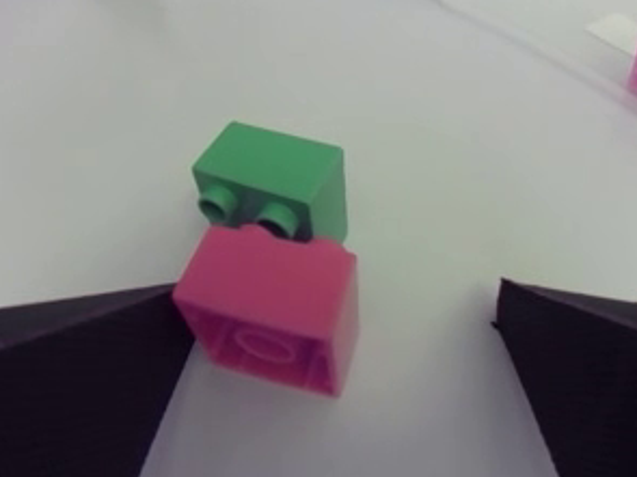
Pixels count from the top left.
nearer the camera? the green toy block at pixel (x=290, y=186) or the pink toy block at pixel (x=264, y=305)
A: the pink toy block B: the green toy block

A

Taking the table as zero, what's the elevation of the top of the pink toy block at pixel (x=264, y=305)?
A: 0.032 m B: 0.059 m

A

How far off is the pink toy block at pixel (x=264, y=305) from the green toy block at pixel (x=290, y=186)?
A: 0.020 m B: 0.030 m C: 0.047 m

B

